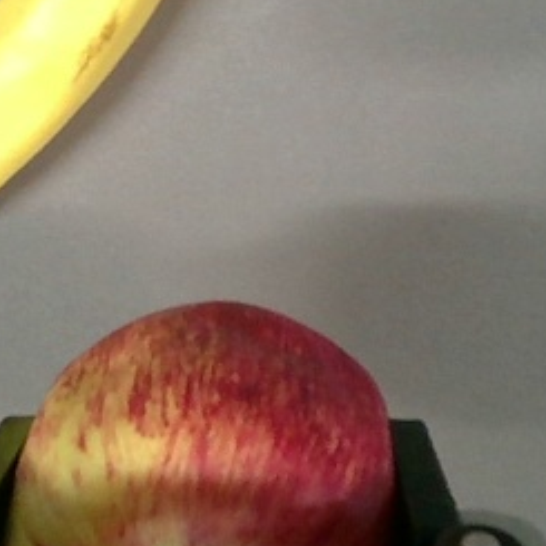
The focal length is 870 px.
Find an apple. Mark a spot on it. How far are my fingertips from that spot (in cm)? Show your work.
Where the fingertips would meet: pixel (211, 487), depth ≈ 16.4 cm
Apple: pixel (201, 524), depth ≈ 12.1 cm
Ahead = object depth − fingertip depth = 12.1 − 16.4 = -4.3 cm
Right of the fingertips ≈ 0.1 cm
Down from the fingertips ≈ -1.1 cm
Straight-line distance = √(ahead² + right² + down²) = √((-4.3)² + 0.1² + (-1.1)²) = 4.4 cm
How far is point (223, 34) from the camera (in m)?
0.258
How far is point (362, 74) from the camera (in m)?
0.257
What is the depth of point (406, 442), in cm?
14.7
